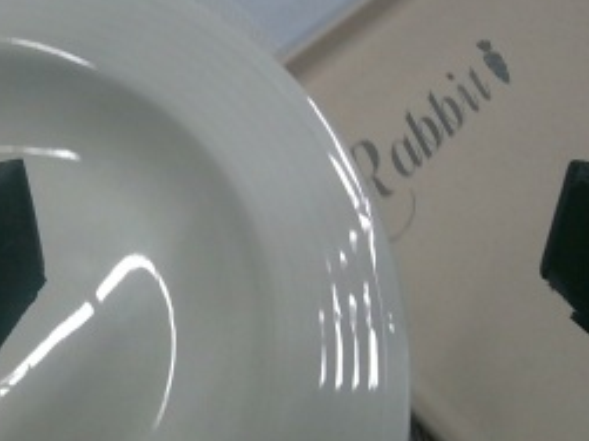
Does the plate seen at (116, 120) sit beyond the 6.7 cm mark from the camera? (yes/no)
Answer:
Yes
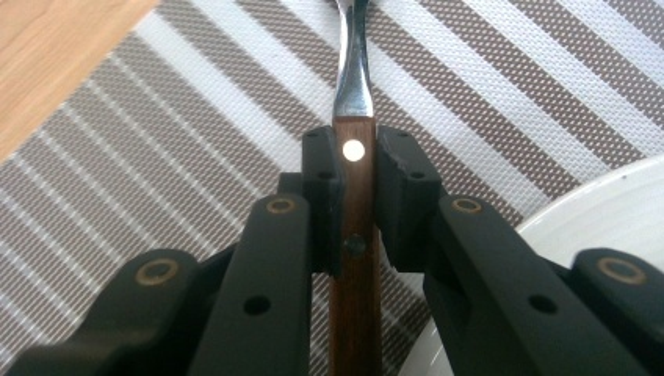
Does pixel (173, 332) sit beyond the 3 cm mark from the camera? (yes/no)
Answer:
Yes
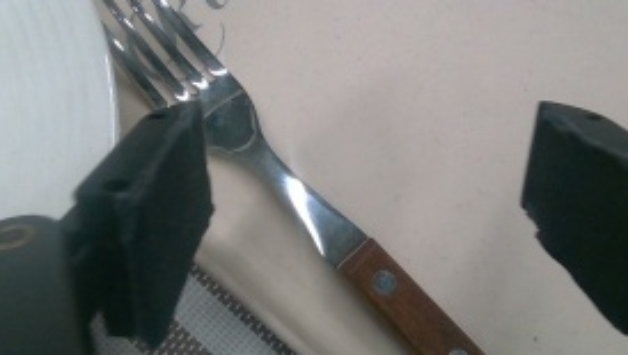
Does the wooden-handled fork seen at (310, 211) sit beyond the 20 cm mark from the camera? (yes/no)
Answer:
No
